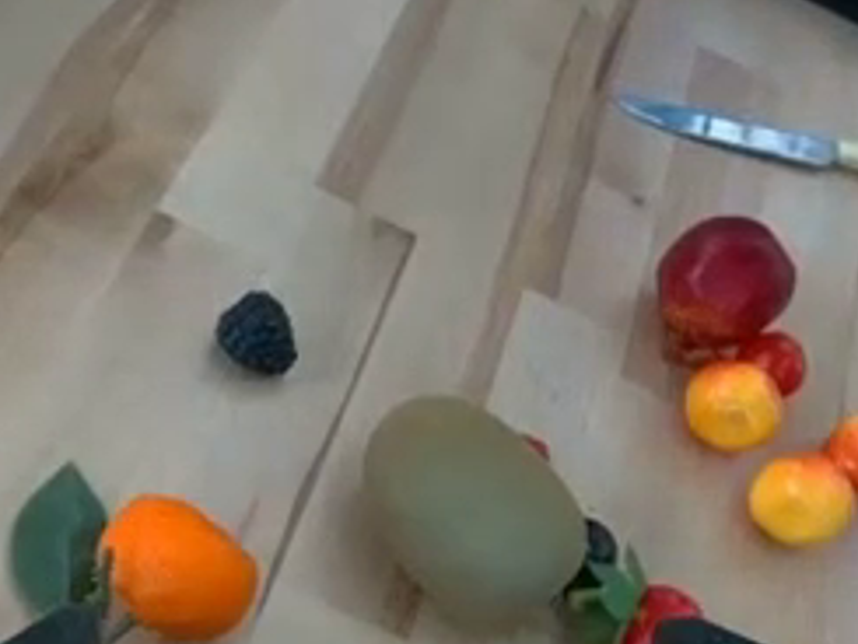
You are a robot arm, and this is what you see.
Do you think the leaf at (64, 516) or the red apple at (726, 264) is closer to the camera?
The leaf.
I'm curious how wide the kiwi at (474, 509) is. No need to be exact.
Approx. 7 centimeters.
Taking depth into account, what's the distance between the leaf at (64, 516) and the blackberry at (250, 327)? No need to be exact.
Approx. 9 centimeters.
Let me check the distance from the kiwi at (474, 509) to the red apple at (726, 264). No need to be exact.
Approx. 16 centimeters.
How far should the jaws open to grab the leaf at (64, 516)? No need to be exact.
Approx. 3 centimeters.
